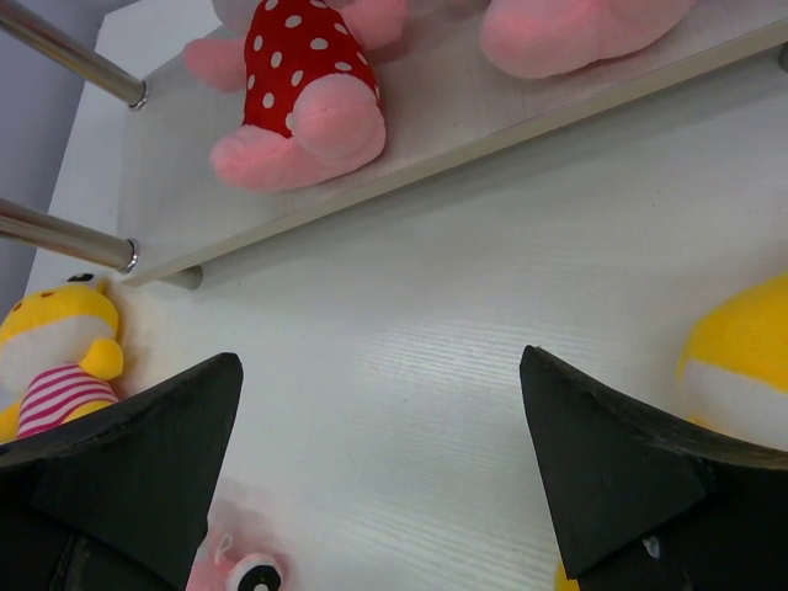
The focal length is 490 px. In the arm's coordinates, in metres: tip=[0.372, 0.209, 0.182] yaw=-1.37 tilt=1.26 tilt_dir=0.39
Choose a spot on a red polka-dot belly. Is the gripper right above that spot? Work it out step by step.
Red polka-dot belly: at (299, 40)
Going straight down, the gripper lands at: (526, 410)
Error right in the image: about -0.052 m
Error up in the image: about 0.166 m
Image right, in the arm's axes = (cos(yaw), sin(yaw)) = (cos(-1.37), sin(-1.37)) = (0.199, -0.980)
Image up, in the arm's axes = (-sin(yaw), cos(yaw)) = (0.980, 0.199)
Move = error right * image right + error up * image up = -0.052 * (0.199, -0.980) + 0.166 * (0.980, 0.199) = (0.152, 0.084) m
Goal = tip + move = (0.372, 0.209) + (0.152, 0.084) = (0.524, 0.293) m
Length of the move = sqrt(0.152^2 + 0.084^2) = 0.174 m
Lined up (within 0.02 m)? 0.174 >= 0.02, so no
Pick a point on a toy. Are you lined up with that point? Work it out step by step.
Toy: at (313, 126)
Going straight down, the gripper lands at: (526, 410)
Error right in the image: about -0.048 m
Error up in the image: about 0.120 m
Image right, in the arm's axes = (cos(yaw), sin(yaw)) = (cos(-1.37), sin(-1.37)) = (0.199, -0.980)
Image up, in the arm's axes = (-sin(yaw), cos(yaw)) = (0.980, 0.199)
Move = error right * image right + error up * image up = -0.048 * (0.199, -0.980) + 0.120 * (0.980, 0.199) = (0.108, 0.071) m
Goal = tip + move = (0.372, 0.209) + (0.108, 0.071) = (0.480, 0.280) m
Length of the move = sqrt(0.108^2 + 0.071^2) = 0.129 m
Lined up (within 0.02 m)? 0.129 >= 0.02, so no
